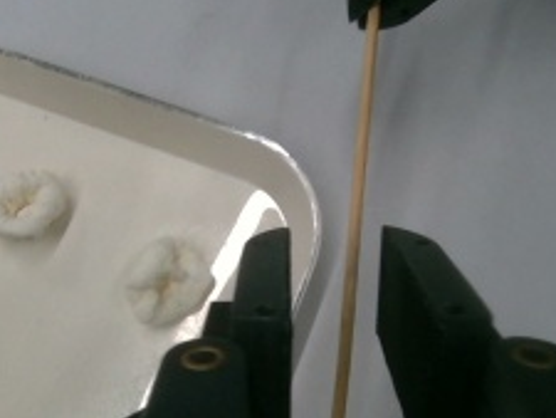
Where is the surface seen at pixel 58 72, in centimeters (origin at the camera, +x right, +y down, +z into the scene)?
(-6.6, -4.1, 16.4)

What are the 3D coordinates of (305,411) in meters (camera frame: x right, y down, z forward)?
(0.008, 0.057, 0.146)

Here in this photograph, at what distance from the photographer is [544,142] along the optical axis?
16.9 centimetres

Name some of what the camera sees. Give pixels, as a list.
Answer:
- thin wooden skewer (357, 194)

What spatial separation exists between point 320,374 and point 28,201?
99 mm

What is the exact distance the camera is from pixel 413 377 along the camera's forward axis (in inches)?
3.15

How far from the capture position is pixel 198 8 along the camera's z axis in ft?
0.64

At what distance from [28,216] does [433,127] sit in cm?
12.7

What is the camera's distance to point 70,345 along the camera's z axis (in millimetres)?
152

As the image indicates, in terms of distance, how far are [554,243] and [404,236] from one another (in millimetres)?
86

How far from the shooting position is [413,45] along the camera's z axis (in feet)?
0.60

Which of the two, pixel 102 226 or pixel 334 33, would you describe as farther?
pixel 334 33

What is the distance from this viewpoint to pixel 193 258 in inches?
5.98

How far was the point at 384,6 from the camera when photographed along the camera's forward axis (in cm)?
13.8

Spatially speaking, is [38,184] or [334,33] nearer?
[38,184]

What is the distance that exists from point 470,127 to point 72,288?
0.13 m

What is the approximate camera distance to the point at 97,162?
0.563ft
